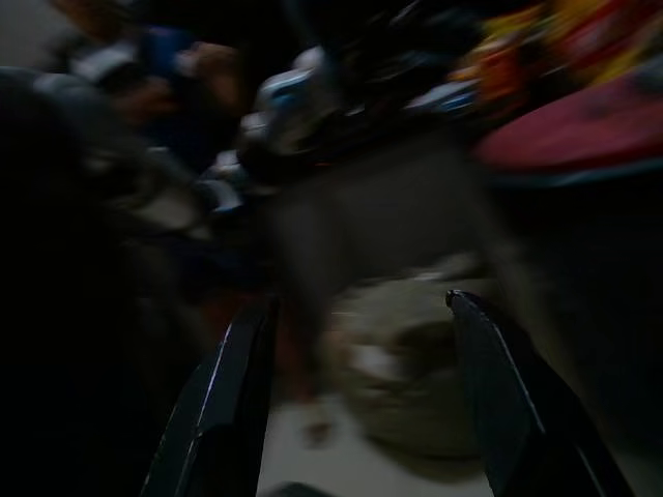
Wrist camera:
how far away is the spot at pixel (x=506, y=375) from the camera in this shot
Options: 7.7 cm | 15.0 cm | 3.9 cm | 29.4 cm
7.7 cm
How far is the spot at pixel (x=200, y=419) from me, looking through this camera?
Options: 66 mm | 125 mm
66 mm
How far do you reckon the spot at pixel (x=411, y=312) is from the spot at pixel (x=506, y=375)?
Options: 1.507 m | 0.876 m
0.876 m
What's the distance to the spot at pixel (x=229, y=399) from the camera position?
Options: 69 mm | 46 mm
69 mm
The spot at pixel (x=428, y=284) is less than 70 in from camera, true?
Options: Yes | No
Yes
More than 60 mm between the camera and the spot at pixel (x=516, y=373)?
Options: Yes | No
Yes
